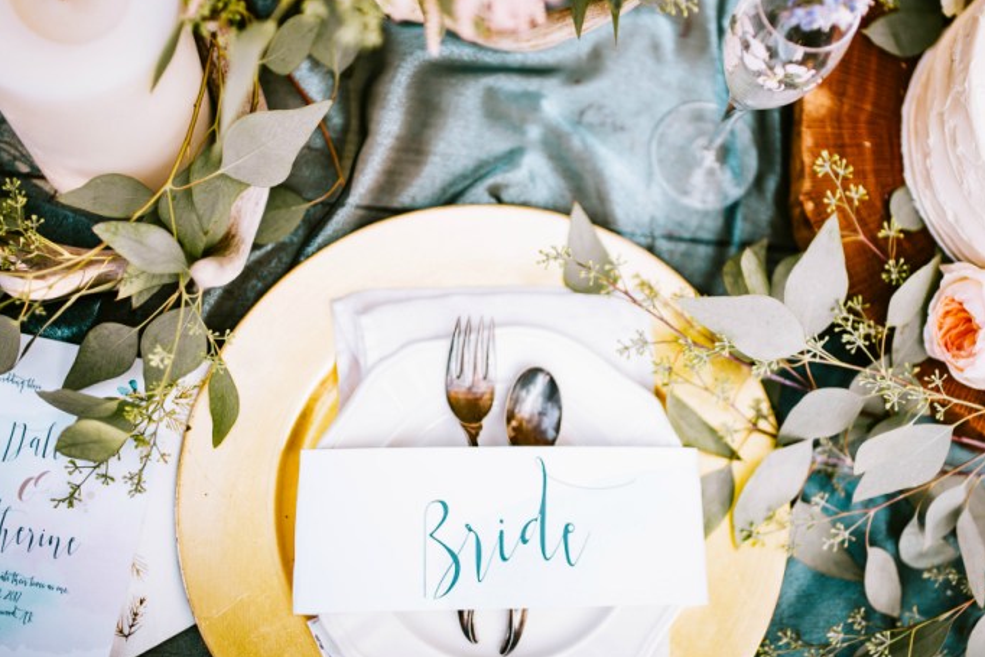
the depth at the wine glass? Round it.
0.51 m
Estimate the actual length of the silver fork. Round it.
0.17 m
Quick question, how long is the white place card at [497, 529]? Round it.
0.21 m
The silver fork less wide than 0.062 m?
Yes
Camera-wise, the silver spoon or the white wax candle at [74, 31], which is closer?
The white wax candle
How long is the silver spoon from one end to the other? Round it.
0.15 m
